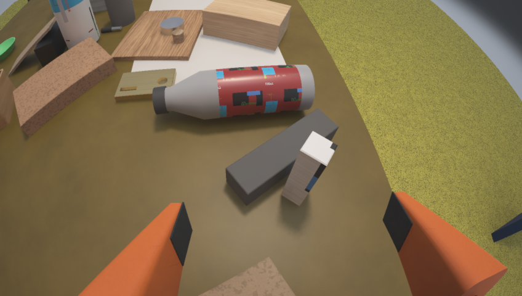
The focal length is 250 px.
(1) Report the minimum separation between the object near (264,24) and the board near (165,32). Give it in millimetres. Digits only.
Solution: 7
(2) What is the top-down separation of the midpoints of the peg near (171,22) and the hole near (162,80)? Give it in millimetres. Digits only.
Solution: 134
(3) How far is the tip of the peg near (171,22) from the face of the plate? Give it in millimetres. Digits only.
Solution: 13
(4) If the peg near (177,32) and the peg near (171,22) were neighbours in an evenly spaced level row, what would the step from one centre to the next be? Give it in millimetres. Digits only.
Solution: 42
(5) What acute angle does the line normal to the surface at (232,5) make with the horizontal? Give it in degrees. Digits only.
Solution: 90
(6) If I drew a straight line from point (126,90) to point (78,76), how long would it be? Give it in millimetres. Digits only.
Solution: 85
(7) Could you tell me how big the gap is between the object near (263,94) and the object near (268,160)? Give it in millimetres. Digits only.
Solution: 9
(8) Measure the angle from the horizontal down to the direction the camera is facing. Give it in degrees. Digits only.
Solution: 57
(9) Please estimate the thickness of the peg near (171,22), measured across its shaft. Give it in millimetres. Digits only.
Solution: 40
